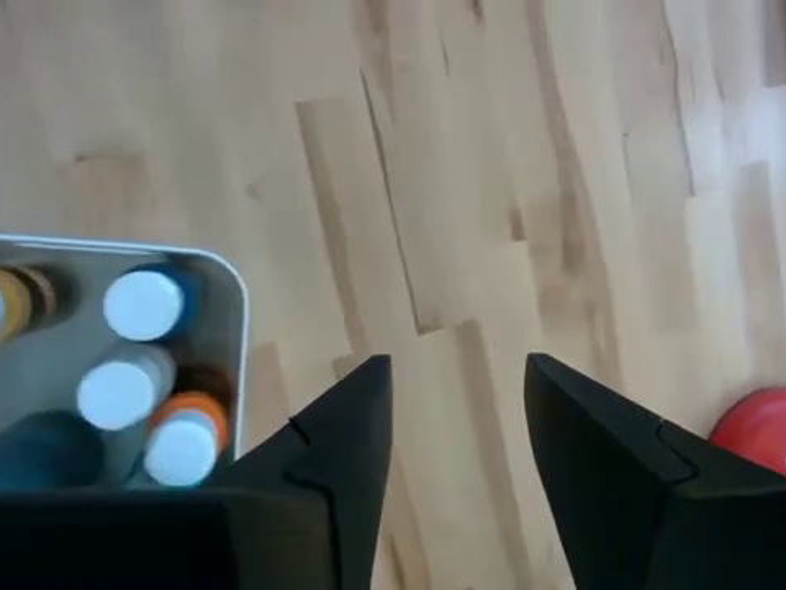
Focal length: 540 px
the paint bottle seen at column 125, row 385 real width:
2.6 cm
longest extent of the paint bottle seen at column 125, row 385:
4.0 cm
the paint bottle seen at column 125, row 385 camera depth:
20.7 cm
